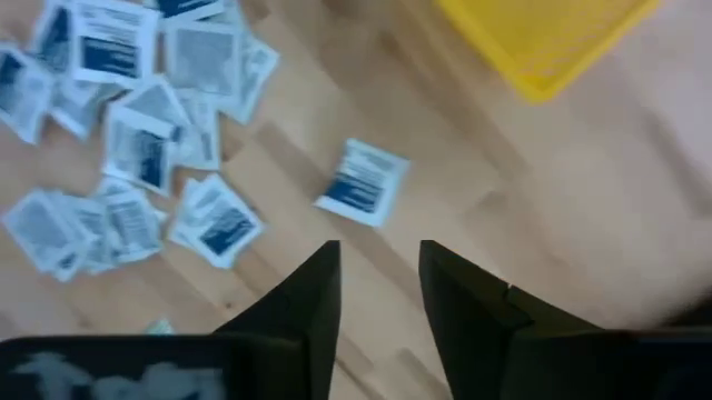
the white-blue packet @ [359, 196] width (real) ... 4.2 centimetres
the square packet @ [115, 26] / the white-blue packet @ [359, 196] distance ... 18.1 centimetres
